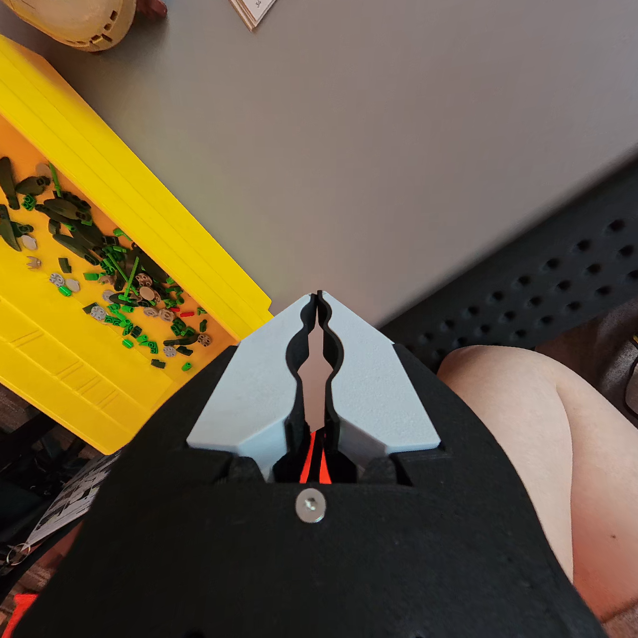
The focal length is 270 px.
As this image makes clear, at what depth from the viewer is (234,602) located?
0.04m

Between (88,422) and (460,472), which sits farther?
(88,422)

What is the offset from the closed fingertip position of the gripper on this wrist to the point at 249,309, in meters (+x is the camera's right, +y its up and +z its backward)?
(-0.058, -0.006, -0.075)

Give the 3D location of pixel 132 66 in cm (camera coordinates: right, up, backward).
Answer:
(-14.5, 19.7, -20.9)

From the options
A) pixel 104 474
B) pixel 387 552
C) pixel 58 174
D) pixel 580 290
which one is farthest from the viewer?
pixel 104 474

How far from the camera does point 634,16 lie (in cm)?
16.4

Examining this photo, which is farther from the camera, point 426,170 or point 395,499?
point 426,170

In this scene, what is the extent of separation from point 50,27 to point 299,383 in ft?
0.87

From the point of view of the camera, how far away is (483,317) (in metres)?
0.24

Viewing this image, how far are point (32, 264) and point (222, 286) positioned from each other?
241mm

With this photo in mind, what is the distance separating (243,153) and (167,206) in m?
0.08

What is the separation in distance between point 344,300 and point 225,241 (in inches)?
5.13

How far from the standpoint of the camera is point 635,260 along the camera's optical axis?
202mm

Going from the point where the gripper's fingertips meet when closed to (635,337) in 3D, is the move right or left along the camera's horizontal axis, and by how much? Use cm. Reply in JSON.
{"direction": "right", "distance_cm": 30.1}

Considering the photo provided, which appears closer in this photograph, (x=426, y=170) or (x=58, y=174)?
(x=426, y=170)

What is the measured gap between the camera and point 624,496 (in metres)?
0.15

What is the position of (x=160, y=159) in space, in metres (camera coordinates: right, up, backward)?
(-0.140, 0.140, -0.235)

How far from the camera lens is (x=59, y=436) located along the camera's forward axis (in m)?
1.49

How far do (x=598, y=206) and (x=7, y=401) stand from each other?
8.235 ft

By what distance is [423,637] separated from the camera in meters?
0.04

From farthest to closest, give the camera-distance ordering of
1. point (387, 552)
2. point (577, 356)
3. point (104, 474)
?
1. point (104, 474)
2. point (577, 356)
3. point (387, 552)

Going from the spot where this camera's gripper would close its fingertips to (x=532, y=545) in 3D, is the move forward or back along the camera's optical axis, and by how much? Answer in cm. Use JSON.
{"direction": "back", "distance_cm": 10.5}

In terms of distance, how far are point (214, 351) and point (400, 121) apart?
287 millimetres

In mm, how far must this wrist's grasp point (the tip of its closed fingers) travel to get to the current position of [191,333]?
217

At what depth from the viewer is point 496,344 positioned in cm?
24.7

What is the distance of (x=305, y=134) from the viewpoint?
214 mm

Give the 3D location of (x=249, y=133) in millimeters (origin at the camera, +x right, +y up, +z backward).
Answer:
(-57, 152, -219)
